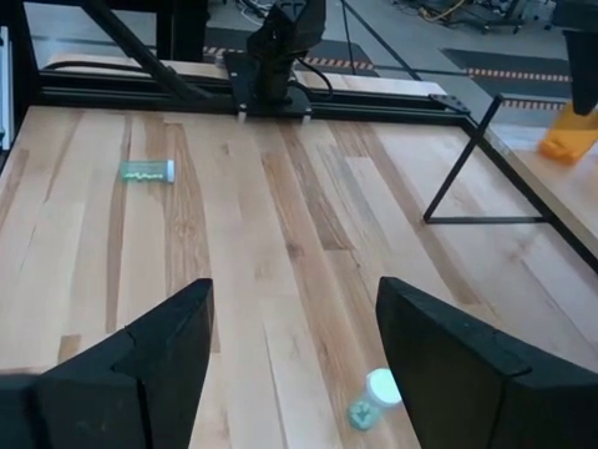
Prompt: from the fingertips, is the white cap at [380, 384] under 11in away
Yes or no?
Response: yes

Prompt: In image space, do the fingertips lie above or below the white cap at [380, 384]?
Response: The fingertips appear above the white cap at [380, 384] in the picture.

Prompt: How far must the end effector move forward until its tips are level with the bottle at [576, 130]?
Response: The bottle at [576, 130]: 29.2cm.

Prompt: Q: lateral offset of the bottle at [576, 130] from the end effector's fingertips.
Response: That's 28.9cm to the right.

